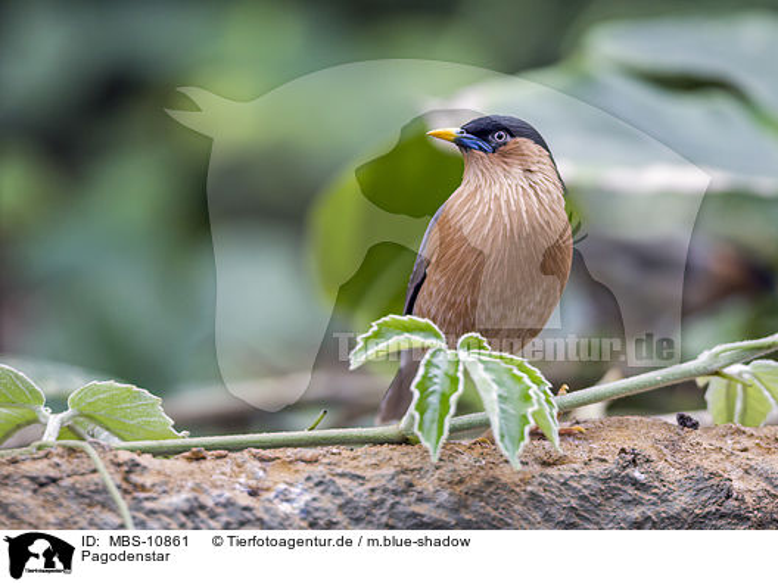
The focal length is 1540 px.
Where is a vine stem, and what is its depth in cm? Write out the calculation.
Location: (99, 470)
Edges: (41, 440), (134, 524)
Size in the image = √((134 - 41)² + (524 - 440)²) = 125 px
True size ≈ 4.6 cm
Depth = focal length × true size / size in the image = 1540 × 4.6 / 125 = 56.7 cm
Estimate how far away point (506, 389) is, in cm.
57.8
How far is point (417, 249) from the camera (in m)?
0.643
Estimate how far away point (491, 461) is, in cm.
62.3
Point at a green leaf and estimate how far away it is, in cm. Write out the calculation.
Location: (121, 411)
Edges: (69, 396), (180, 435)
Size in the image = √((180 - 69)² + (435 - 396)²) = 118 px
True size ≈ 4.8 cm
Depth = focal length × true size / size in the image = 1540 × 4.8 / 118 = 62.6 cm
